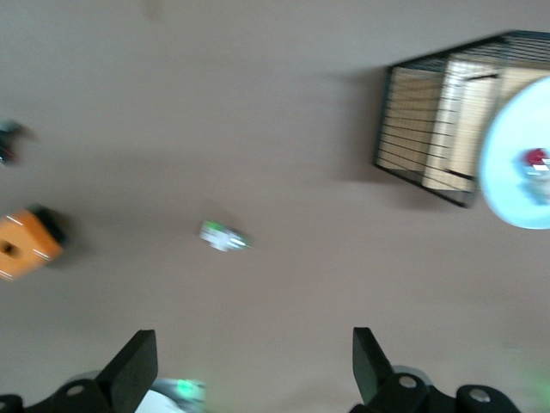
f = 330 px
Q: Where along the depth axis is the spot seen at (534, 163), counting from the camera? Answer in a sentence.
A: The range from the camera to the spot seen at (534, 163) is 39.3 centimeters.
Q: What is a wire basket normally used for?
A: Holding or storing things
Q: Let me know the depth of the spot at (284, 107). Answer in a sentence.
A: The camera is separated from the spot at (284, 107) by 51.4 centimeters.
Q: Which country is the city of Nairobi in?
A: Nairobi is in Kenya.
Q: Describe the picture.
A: Black gripper fingers reach in over a plain greyish surface with a black wire basket, a light blue round plate, an orange object and a few small items on it.
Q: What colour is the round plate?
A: The round plate is light blue.
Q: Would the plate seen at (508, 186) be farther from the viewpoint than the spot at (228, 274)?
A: No.
